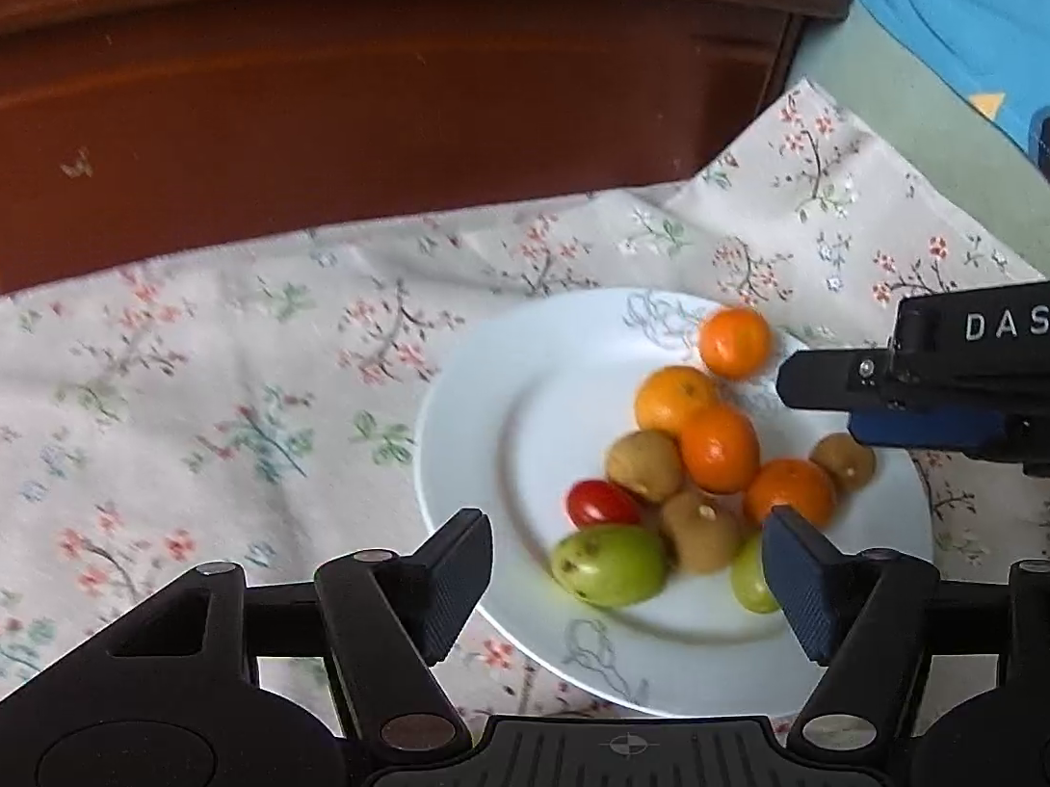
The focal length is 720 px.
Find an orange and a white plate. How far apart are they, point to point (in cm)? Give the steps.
Orange: at (717, 442), depth ≈ 24.8 cm
White plate: at (524, 412), depth ≈ 28.2 cm
Difference across the image ≈ 7.2 cm
Depth difference = 28.2 - 24.8 = 3.4 cm
Total distance = sqrt(difference across the image^2 + depth difference^2) = sqrt(7.2^2 + 3.4^2) = 8.0 cm
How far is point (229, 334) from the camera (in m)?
0.273
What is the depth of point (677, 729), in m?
0.062
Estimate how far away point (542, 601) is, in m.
0.216
